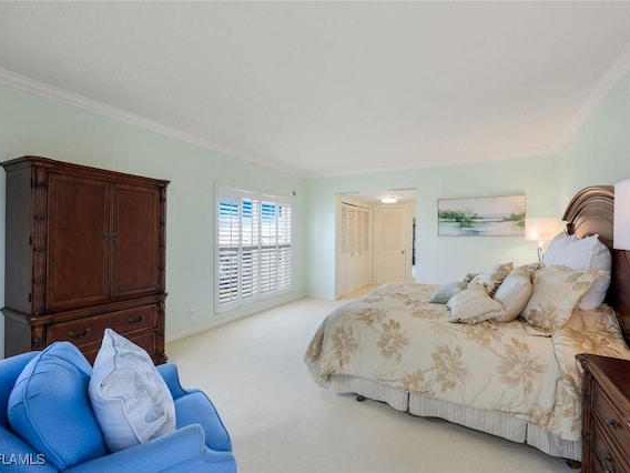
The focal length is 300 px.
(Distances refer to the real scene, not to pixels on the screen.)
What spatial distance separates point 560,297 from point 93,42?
3.37 m

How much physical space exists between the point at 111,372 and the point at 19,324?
75.5 inches

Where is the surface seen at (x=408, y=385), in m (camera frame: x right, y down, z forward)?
(0.64, 1.02, 2.05)

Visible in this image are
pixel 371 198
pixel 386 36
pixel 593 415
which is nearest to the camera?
pixel 593 415

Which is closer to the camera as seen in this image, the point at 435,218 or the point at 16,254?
the point at 16,254

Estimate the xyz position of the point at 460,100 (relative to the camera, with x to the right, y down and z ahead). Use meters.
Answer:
(1.31, -1.21, 2.66)

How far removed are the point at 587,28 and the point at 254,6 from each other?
1918mm

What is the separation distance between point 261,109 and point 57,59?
59.3 inches

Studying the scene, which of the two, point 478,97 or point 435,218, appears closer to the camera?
point 478,97

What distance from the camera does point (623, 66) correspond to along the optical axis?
6.61 ft

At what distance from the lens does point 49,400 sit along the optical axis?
2.93 ft

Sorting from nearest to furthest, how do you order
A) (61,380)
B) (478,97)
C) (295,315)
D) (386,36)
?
(61,380)
(386,36)
(478,97)
(295,315)

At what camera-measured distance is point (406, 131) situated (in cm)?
348

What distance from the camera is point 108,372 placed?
105cm

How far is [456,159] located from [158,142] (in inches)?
163

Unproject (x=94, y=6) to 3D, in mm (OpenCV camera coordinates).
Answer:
(-1180, -1238, 1669)

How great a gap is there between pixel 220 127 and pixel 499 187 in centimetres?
394

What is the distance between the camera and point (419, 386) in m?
2.01

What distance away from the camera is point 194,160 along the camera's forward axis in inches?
155

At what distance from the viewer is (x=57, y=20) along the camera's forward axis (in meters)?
1.80

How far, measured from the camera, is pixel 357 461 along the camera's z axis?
5.70 ft

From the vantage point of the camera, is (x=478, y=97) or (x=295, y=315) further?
(x=295, y=315)

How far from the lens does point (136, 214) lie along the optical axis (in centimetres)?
280
